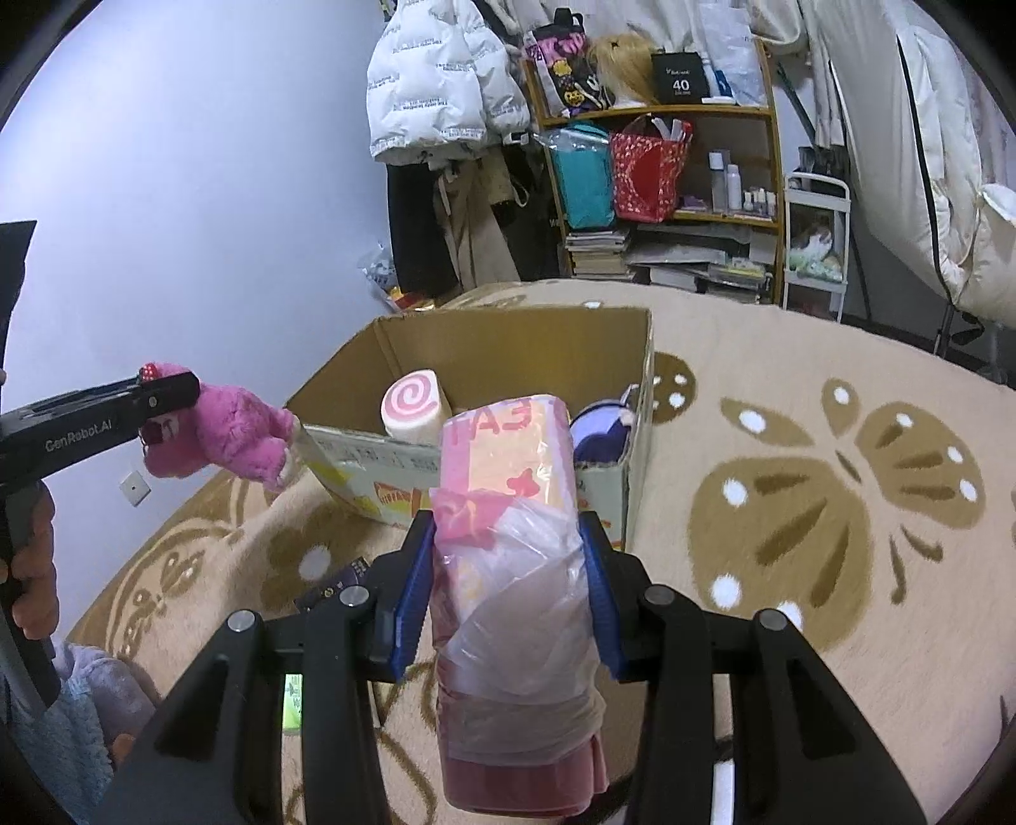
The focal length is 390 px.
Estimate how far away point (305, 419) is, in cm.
27.7
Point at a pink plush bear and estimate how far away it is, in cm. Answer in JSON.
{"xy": [230, 428], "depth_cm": 16.8}
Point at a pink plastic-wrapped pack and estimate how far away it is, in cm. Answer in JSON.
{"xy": [520, 706], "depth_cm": 8.5}
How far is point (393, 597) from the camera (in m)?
0.074
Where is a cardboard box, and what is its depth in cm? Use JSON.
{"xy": [583, 356], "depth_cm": 28.9}
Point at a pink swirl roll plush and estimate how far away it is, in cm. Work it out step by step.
Position in the image: (414, 408)
Opposite edges: (384, 426), (446, 399)
Apparent size = √((446 - 384)² + (426 - 399)²) = 68 px
Actual size ≈ 5.4 cm
Depth = focal length × actual size / apparent size = 390 × 5.4 / 68 = 31.0 cm
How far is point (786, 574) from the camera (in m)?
0.188
